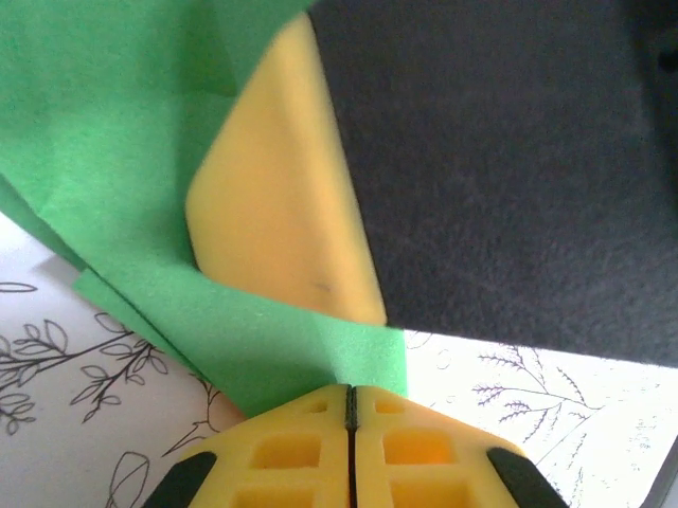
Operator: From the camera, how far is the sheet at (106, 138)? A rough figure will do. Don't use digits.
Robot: Seventy millimetres
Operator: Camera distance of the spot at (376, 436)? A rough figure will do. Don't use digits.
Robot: Sixty-eight millimetres
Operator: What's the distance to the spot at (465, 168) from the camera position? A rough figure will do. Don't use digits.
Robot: Forty-two millimetres
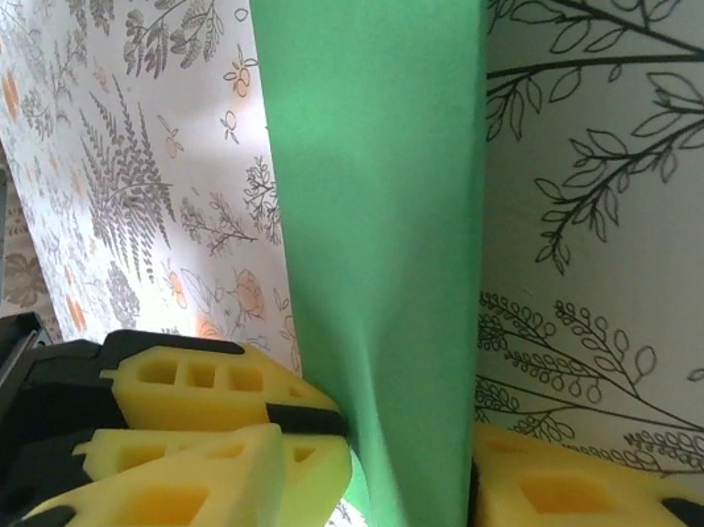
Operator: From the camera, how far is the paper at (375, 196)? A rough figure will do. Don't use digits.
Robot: Eighty-eight millimetres
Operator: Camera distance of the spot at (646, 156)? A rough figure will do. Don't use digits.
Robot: Sixty-seven millimetres
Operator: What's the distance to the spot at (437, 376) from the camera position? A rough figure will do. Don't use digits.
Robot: Seventy-eight millimetres
